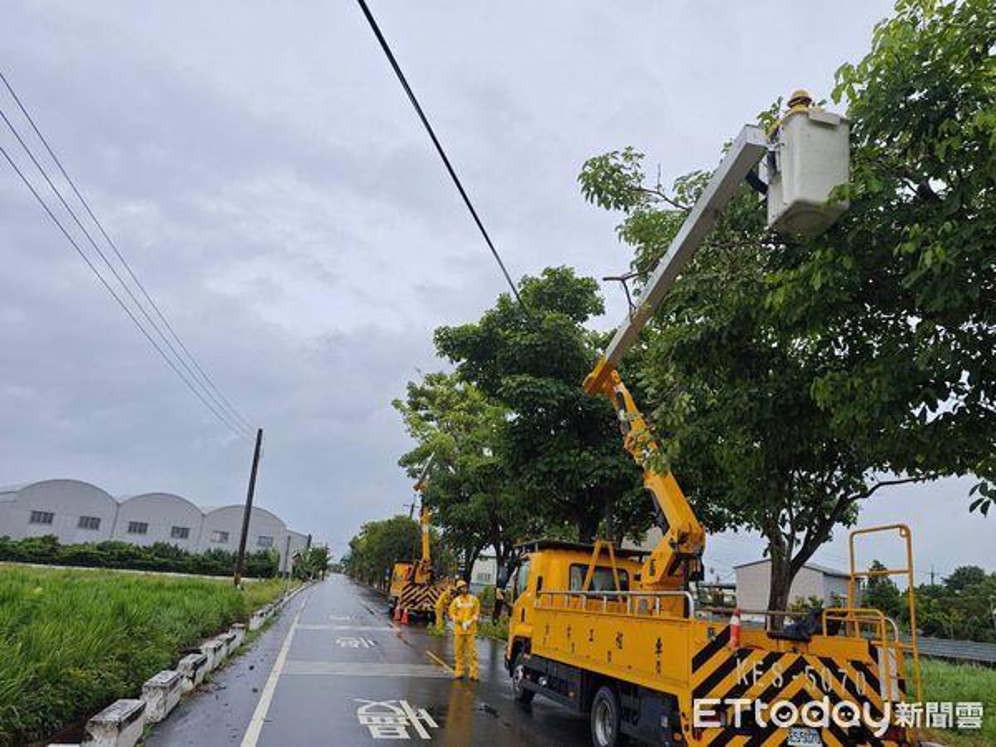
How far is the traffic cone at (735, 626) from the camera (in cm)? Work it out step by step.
Endpoints: (735, 609), (735, 649)
Actual size: about 33.6 cm
Apparent size = 649 - 609 = 40 px
Focal length: about 750 px
Depth = focal length * actual size / apparent size = 750 * 33.6 / 40 = 630.0 cm
